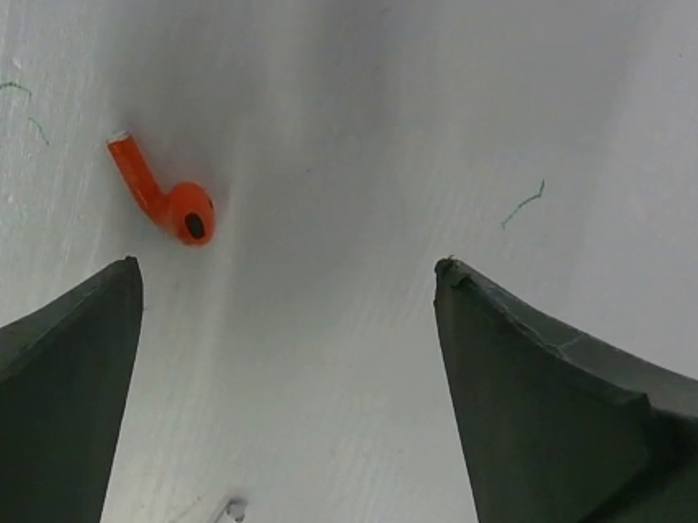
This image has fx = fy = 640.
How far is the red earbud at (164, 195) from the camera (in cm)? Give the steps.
True size: about 2.9 cm
Edges: (111, 156), (213, 230)
Apparent size = sqrt((213 - 111)^2 + (230 - 156)^2) = 126 px
Depth = focal length * true size / apparent size = 640 * 2.9 / 126 = 14.7 cm
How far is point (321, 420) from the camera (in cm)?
18.8
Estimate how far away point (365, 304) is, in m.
0.178
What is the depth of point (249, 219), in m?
0.162
